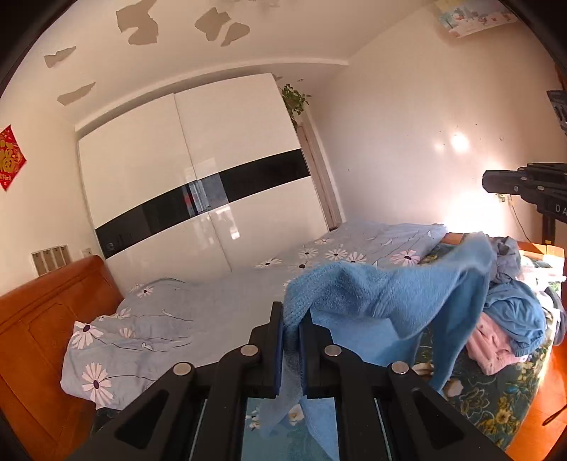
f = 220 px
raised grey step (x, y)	no raised grey step in view
range to the blue knitted garment at x=390, y=294	0.11 m
